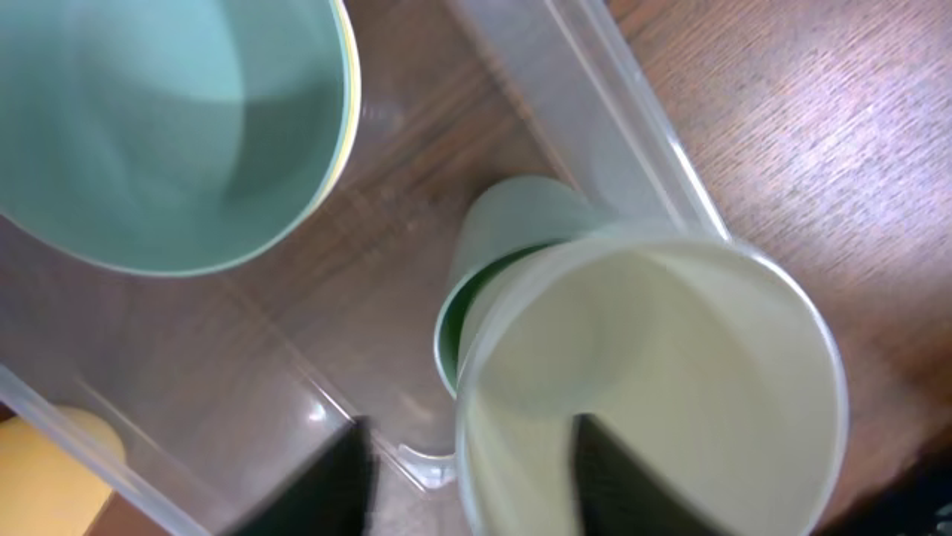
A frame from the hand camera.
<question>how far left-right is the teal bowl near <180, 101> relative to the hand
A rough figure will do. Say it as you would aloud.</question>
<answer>Eleven centimetres to the left</answer>
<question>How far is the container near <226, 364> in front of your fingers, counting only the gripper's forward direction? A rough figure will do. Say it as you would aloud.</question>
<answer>Thirteen centimetres</answer>
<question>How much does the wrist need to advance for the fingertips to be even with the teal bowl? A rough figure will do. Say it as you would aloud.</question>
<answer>Twelve centimetres</answer>
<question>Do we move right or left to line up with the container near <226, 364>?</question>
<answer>Left</answer>
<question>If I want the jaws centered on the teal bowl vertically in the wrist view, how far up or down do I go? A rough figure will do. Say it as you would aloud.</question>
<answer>Five centimetres up</answer>
